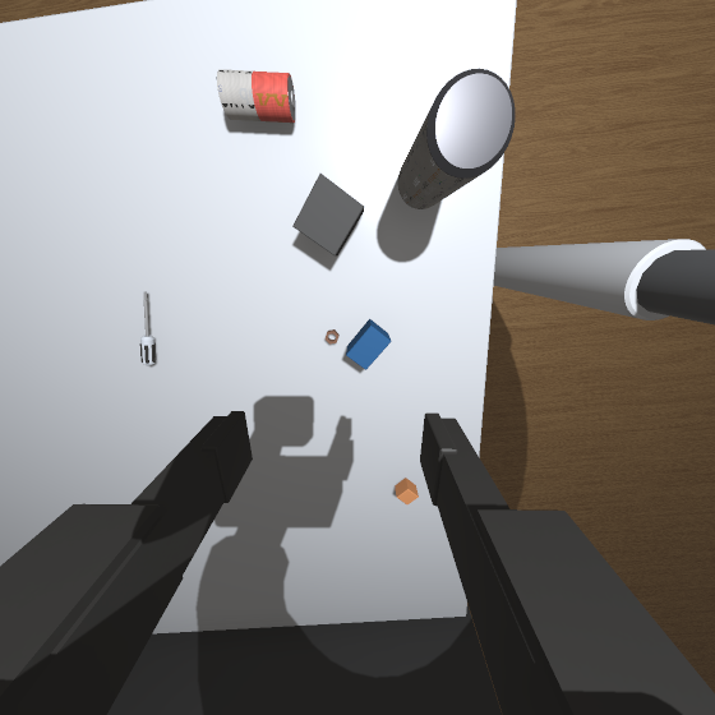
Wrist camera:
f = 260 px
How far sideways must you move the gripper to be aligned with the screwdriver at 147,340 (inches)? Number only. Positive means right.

-10.2

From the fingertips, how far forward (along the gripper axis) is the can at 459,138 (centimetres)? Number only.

10.4

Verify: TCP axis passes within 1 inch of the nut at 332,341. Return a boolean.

False

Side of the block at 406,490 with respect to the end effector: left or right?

right

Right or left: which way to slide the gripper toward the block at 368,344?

right

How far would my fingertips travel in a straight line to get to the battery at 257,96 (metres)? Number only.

0.299

